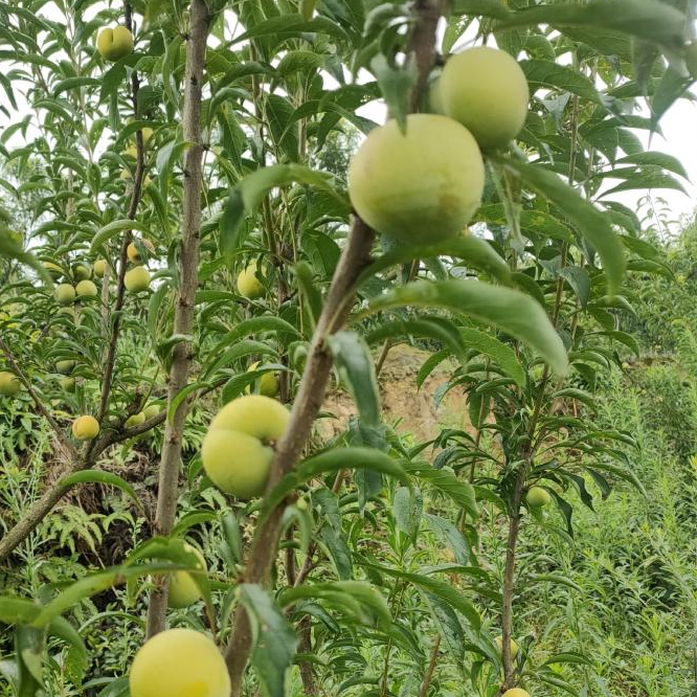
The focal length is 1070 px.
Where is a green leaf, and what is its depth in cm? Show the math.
Location: (482, 311)
Endpoints: (384, 293), (559, 335)
Size in the image = √((559 − 384)² + (335 − 293)²) = 180 px
Actual size ≈ 6.9 cm
Depth = focal length × actual size ÷ size in the image = 1070 × 6.9 ÷ 180 = 41.0 cm
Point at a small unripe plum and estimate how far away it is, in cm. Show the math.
Location: (417, 179)
Endpoints: (351, 197), (481, 161)
Size in the image = √((481 − 351)² + (197 − 161)²) = 135 px
Actual size ≈ 4.9 cm
Depth = focal length × actual size ÷ size in the image = 1070 × 4.9 ÷ 135 = 38.8 cm
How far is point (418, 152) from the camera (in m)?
0.383
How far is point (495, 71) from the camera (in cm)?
40.3
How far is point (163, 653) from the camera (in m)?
0.443
